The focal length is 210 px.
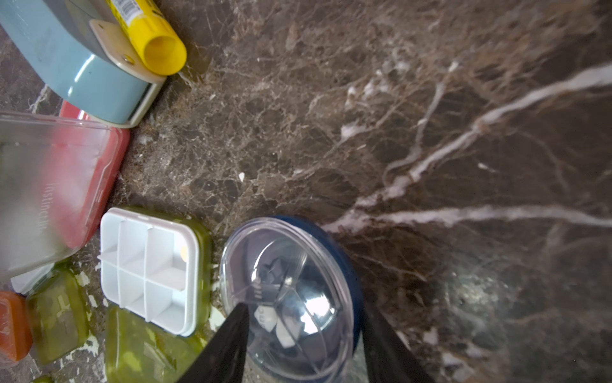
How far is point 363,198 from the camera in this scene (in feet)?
0.337

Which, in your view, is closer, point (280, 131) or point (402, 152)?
point (402, 152)

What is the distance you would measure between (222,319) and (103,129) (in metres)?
0.137

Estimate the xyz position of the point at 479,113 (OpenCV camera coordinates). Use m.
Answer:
(0.070, -0.029, 0.084)

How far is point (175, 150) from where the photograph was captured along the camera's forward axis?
14.8 centimetres

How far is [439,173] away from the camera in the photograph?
0.091 m

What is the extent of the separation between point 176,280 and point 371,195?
0.408 feet

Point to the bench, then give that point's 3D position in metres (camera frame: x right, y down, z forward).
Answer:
(430, 132), at (0.054, -0.024, 0.091)

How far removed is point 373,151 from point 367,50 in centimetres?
4.3

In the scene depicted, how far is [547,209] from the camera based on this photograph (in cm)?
7.9

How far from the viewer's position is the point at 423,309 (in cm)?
9.6

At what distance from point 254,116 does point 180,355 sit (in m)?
0.167

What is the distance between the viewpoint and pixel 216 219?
0.137m

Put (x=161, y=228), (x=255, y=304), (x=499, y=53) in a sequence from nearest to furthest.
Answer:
(x=499, y=53)
(x=255, y=304)
(x=161, y=228)

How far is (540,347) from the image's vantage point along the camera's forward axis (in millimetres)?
82

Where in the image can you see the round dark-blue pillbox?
(288, 265)

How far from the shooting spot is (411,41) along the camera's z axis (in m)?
0.092

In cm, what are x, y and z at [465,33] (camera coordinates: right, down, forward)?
(6.4, -5.9, 8.5)

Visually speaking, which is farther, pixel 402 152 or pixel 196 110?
pixel 196 110
